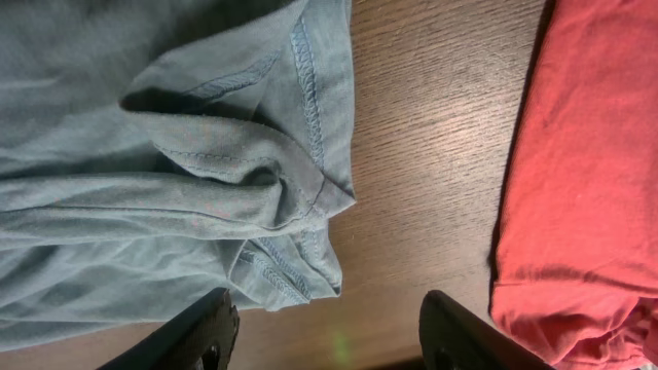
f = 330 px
- Camera distance of the point at column 209, row 104?
- 12.8 cm.
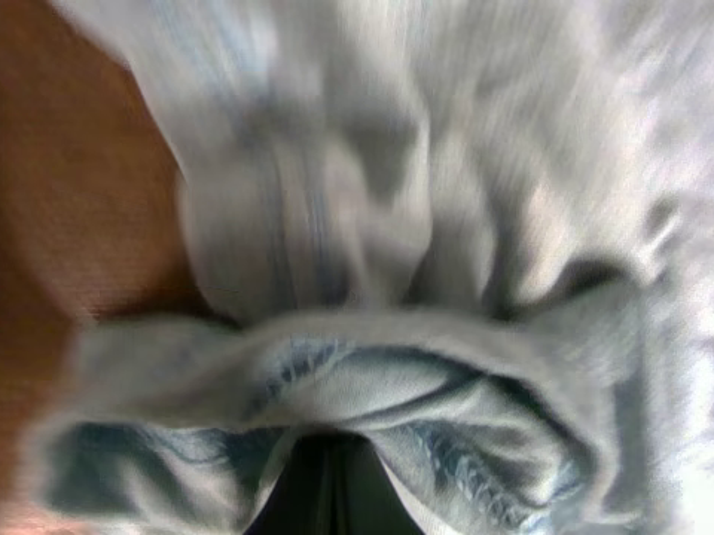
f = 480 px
- Camera distance of the point at column 106, row 284?
- 10.1 cm.
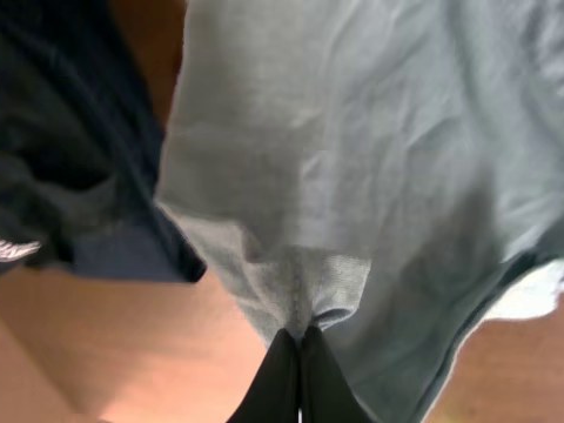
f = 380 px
- Camera distance of the point at column 509, row 42?
- 14.2 cm.
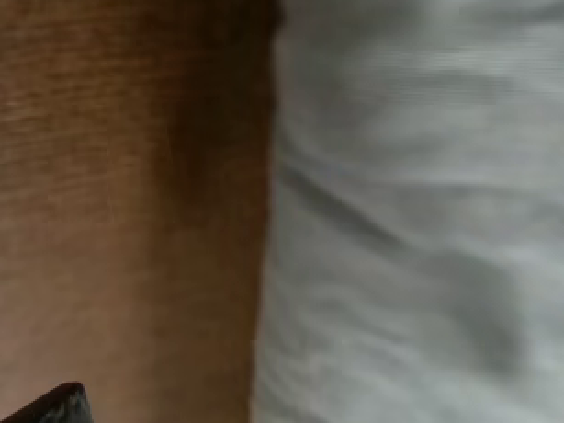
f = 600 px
- Camera distance of the point at column 0, row 291?
- 12.2 cm.
